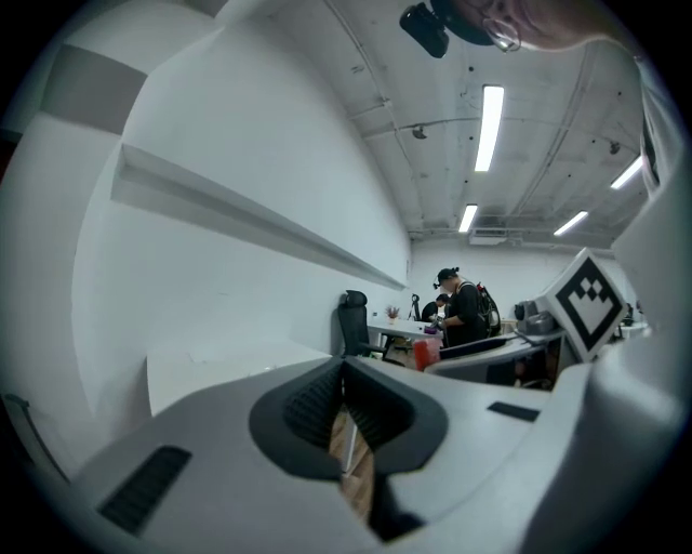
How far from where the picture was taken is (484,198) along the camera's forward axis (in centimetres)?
259.6

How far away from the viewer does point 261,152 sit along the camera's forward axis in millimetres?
622

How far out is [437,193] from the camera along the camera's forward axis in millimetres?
2780

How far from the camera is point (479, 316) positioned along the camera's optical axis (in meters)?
1.290

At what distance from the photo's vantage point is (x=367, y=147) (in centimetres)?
178.3

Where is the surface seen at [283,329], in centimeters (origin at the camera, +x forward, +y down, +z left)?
(97.8, 33.7, 39.6)

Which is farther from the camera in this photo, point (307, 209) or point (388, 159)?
point (388, 159)

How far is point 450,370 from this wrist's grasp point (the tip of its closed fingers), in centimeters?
8.2

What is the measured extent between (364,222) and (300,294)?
1.055 metres

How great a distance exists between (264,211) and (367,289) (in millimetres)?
1647

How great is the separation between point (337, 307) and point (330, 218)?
822 mm

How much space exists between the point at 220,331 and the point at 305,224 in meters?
0.731

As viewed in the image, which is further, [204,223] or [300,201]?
[300,201]

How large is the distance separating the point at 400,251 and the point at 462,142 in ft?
7.276

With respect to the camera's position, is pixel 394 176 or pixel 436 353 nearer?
pixel 436 353

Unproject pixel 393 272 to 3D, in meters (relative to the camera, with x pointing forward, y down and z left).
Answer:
(2.729, -0.082, -0.810)

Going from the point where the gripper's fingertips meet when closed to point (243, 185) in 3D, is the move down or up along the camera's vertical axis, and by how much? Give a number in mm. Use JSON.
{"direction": "up", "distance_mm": 446}

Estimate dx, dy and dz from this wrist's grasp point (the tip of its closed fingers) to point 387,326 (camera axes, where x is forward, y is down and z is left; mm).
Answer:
(1690, 516, -473)

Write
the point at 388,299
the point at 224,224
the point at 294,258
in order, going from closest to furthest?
the point at 224,224 < the point at 294,258 < the point at 388,299

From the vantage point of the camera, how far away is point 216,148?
1.452 ft

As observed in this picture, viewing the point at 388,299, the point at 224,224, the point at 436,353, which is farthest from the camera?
the point at 388,299

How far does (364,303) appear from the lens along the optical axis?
169.7 cm

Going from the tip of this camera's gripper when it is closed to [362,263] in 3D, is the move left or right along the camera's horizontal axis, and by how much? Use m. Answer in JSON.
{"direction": "right", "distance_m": 0.181}

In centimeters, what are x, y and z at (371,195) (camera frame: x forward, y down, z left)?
(186.3, -100.3, -31.4)

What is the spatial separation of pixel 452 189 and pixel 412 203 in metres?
0.842

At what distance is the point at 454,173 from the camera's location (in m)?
2.197

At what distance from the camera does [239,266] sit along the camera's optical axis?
73.2cm
